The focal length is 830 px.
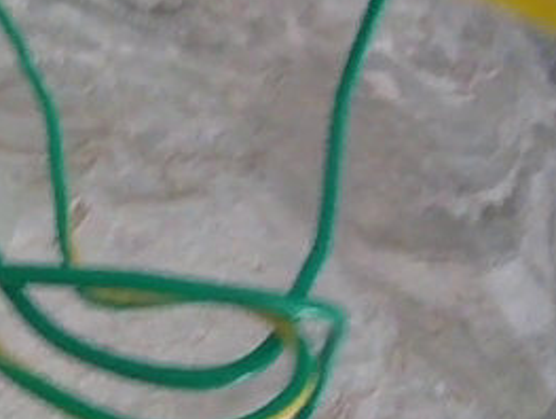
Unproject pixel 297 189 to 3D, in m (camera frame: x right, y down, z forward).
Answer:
(0.008, -0.010, 0.387)

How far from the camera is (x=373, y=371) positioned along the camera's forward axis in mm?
379

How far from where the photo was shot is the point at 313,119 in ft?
1.368

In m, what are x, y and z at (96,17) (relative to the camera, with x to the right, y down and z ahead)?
(-0.075, -0.079, 0.336)

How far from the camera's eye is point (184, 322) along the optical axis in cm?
31.3

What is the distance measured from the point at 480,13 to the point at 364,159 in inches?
9.13

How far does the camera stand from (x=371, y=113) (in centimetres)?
45.6

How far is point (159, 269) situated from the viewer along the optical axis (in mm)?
314

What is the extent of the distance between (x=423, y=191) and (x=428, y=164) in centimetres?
2.2

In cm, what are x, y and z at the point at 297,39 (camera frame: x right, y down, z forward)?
(0.9, -8.9, 43.1)

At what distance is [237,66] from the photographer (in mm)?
389

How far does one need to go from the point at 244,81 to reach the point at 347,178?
0.242 feet

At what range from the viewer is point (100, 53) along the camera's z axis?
0.331m

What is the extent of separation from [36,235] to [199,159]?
0.090 m

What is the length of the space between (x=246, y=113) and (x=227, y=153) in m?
0.029

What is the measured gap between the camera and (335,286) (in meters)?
0.381

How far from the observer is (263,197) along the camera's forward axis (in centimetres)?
36.9

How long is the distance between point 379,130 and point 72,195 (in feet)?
0.680
